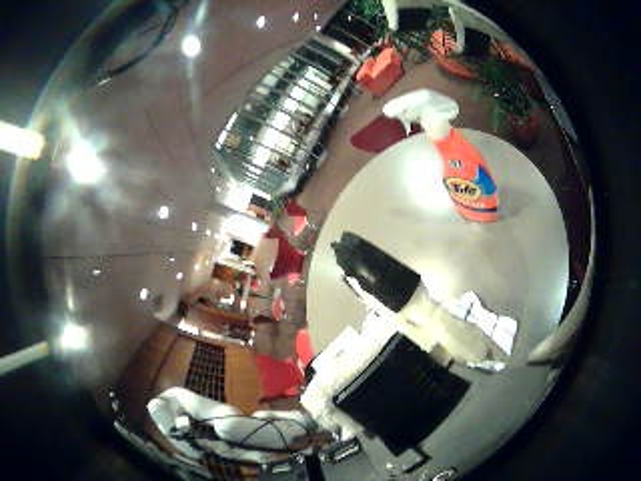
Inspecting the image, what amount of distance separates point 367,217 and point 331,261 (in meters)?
0.26

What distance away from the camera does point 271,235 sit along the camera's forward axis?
112.49 inches

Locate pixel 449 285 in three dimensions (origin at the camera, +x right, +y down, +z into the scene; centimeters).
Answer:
(27.8, 10.3, 25.4)

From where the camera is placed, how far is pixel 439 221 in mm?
319

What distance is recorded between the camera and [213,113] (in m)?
2.28

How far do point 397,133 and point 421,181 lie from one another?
1.844ft

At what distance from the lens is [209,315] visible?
13.280 ft

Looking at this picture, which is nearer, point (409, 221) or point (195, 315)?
point (409, 221)

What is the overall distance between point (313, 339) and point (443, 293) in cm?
54.4

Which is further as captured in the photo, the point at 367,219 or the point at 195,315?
the point at 195,315

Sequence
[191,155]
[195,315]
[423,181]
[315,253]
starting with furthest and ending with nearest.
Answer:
[195,315]
[191,155]
[315,253]
[423,181]

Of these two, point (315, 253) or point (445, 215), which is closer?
point (445, 215)

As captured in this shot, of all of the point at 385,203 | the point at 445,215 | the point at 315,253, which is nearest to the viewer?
the point at 445,215

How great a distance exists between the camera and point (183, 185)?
261.0cm

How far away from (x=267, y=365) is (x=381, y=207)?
1.47 meters

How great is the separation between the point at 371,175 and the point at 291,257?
1414 mm

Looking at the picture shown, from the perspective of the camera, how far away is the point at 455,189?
0.21 m

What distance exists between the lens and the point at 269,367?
999mm

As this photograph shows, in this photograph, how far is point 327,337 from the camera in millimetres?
518

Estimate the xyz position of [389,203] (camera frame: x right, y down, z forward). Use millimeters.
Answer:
(245, -117, 497)

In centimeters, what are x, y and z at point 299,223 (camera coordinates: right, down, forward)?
(-33.6, -23.4, 260.3)

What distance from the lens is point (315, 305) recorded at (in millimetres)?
676

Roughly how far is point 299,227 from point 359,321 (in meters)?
2.21
